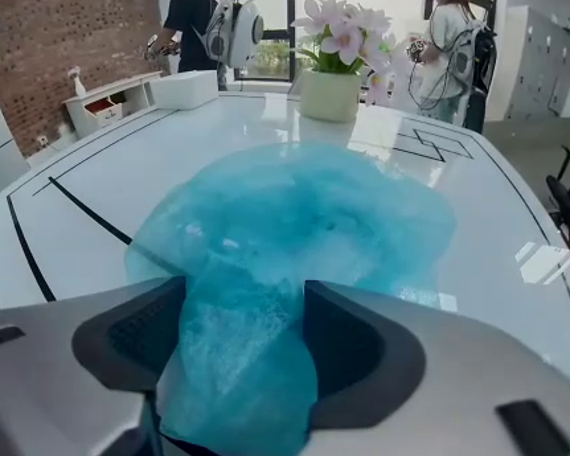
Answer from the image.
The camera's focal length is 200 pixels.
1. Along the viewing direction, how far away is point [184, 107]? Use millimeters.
339 millimeters
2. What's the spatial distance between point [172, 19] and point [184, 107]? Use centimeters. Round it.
98 centimeters
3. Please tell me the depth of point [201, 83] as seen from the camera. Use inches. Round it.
13 inches
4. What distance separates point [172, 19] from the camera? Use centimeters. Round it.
60 centimeters
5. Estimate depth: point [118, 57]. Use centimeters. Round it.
141 centimeters
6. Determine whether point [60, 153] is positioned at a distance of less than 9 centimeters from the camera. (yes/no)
no
